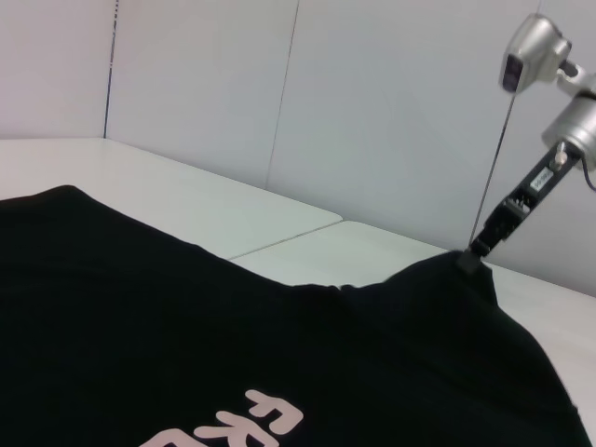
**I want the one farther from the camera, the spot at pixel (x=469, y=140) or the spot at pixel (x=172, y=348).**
spot at pixel (x=469, y=140)

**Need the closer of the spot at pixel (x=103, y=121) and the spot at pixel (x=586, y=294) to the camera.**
spot at pixel (x=586, y=294)

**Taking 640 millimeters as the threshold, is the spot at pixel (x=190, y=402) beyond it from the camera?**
no

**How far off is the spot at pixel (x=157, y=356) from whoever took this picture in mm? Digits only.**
409

